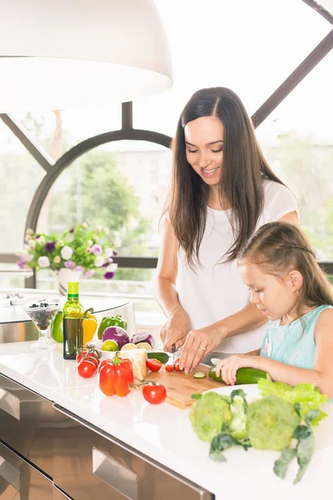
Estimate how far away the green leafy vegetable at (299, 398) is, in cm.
132.3
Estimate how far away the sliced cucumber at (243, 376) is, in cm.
165.5
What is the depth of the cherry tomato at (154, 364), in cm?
186.5
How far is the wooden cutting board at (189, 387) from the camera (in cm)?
175.2
